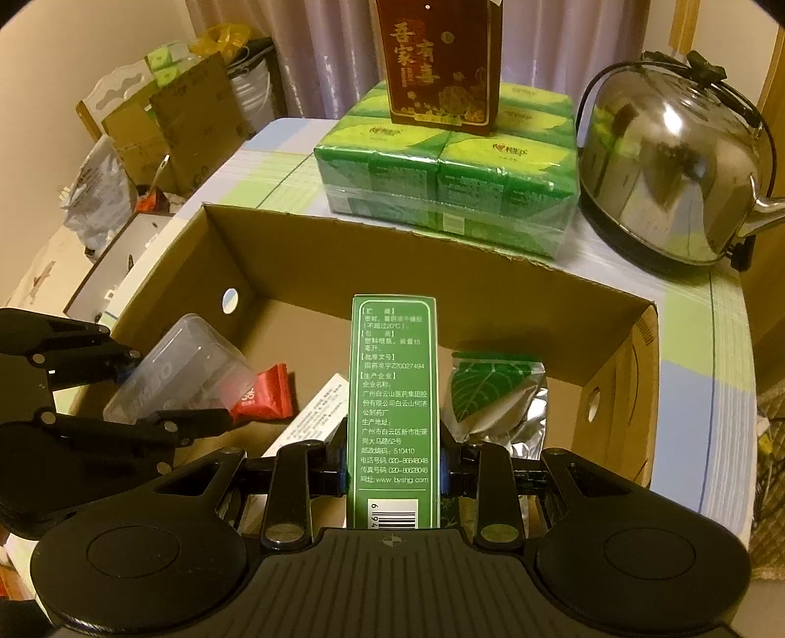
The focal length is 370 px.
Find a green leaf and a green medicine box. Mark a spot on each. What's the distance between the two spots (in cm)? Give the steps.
Green leaf: at (478, 384), depth ≈ 26.3 cm
Green medicine box: at (393, 384), depth ≈ 10.8 cm
Offset across the image ≈ 6.7 cm
Depth offset = 26.3 - 10.8 = 15.5 cm
Distance = √(offset across the image² + depth offset²) = √(6.7² + 15.5²) = 16.9 cm
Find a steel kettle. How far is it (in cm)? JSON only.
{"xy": [668, 165], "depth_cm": 25.7}
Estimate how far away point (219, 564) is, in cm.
4.5
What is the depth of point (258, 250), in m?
0.28
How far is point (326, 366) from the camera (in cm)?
31.7
